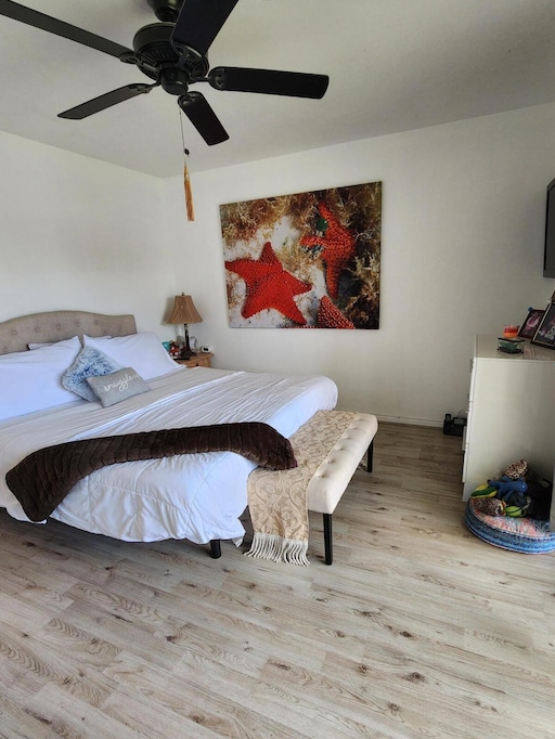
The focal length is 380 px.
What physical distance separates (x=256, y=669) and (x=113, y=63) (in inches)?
114

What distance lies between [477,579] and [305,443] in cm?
105

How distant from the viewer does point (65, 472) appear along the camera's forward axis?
1.76 m

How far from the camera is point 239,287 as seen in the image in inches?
160

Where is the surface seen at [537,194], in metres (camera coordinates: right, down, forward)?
(1.91, -1.28, 2.82)

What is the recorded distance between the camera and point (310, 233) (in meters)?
3.57

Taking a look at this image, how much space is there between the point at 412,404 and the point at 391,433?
15.0 inches

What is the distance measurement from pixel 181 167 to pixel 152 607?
3.77 metres

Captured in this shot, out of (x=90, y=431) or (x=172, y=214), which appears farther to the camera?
(x=172, y=214)

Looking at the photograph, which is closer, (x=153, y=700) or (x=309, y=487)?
(x=153, y=700)

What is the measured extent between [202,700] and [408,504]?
5.00 feet

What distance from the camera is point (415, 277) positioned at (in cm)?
328

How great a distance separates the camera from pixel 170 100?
2414mm

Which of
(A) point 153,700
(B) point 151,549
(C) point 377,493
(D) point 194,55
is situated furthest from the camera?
(C) point 377,493

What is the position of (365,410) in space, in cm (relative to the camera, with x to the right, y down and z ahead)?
(87, 41, 368)

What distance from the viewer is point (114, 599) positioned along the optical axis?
1708 millimetres

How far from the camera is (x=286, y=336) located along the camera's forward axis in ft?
12.9

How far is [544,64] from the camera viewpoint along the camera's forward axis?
2.19 metres

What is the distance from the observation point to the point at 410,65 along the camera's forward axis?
85.4 inches

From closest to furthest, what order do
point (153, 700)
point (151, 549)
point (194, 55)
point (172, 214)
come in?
point (153, 700)
point (194, 55)
point (151, 549)
point (172, 214)

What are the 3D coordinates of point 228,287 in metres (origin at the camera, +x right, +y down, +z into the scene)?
(-0.52, -0.86, 4.12)

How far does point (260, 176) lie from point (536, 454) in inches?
129

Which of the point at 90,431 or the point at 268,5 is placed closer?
the point at 268,5
